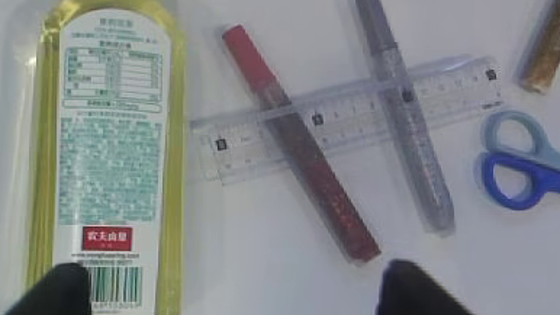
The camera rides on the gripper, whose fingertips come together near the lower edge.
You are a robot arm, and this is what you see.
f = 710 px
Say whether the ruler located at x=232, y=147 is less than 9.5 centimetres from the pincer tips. no
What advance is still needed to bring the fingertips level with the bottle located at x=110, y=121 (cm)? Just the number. 15.3
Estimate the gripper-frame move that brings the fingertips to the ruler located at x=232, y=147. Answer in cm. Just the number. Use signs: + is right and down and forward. 0.1, 5.8, 20.6
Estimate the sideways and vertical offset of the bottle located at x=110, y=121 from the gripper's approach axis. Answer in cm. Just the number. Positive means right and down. -4.6, 2.5
